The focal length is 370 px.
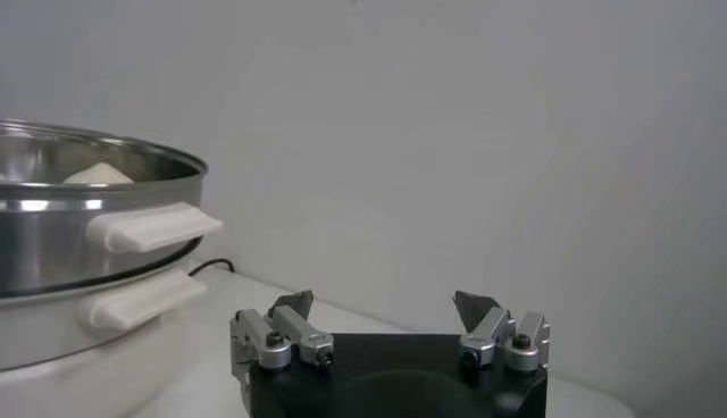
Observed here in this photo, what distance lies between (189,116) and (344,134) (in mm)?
286

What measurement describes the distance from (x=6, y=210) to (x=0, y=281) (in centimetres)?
4.5

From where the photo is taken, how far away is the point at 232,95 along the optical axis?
609mm

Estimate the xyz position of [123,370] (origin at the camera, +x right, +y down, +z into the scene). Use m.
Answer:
(-0.203, 0.133, 0.305)

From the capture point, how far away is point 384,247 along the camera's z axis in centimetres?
57.2

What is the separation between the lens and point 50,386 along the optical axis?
0.261m

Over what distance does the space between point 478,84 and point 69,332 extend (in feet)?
1.631

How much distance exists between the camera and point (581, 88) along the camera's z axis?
459 mm

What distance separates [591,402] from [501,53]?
0.477 meters

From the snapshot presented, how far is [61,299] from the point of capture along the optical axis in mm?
249

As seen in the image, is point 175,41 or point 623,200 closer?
point 623,200

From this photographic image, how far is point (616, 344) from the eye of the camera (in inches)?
19.75

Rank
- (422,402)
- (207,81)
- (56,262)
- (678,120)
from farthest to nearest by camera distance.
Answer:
(207,81) → (678,120) → (56,262) → (422,402)

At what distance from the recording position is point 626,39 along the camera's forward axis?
438 millimetres

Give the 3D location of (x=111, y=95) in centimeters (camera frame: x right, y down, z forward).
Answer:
(-46.7, -20.9, 67.3)

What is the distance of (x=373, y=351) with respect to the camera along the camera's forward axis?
15.6 cm

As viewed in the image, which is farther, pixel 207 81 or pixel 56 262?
pixel 207 81

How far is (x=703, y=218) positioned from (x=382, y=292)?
426 millimetres

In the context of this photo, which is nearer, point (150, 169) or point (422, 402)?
point (422, 402)

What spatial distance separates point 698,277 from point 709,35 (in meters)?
0.285

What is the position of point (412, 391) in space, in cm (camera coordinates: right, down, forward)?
(1.6, 6.3, 12.9)

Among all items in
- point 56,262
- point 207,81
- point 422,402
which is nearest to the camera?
point 422,402

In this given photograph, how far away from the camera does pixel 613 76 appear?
17.59 inches
